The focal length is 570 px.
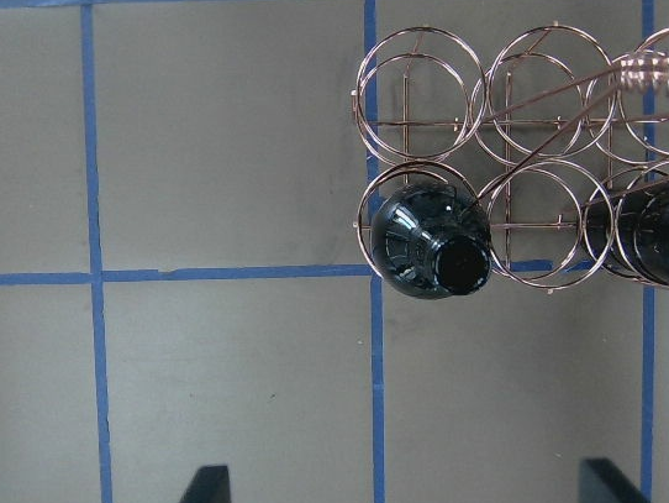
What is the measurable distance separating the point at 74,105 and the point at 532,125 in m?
0.393

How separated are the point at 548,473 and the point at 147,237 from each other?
1.342ft

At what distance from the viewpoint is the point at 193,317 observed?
0.506 meters

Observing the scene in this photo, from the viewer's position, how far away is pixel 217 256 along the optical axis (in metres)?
0.502

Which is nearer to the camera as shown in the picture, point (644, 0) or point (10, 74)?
point (644, 0)

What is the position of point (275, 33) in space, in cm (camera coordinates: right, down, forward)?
(-4.9, -18.4, 48.9)

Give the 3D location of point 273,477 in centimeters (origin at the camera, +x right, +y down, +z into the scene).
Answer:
(-5.4, 20.1, 50.8)

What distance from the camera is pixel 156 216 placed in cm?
50.3

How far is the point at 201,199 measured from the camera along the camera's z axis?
1.641 ft

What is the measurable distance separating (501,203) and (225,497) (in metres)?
0.396

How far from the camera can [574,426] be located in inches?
19.30

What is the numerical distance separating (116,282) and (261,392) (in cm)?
15.9

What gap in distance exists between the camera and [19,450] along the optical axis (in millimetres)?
520

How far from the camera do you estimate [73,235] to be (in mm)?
508

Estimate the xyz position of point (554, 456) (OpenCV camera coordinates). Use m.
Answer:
(0.195, 0.181, 0.492)

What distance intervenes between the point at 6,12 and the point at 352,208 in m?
0.339

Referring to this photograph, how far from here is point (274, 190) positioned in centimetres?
49.6

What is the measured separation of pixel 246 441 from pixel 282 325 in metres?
0.109

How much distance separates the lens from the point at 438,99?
0.484 m
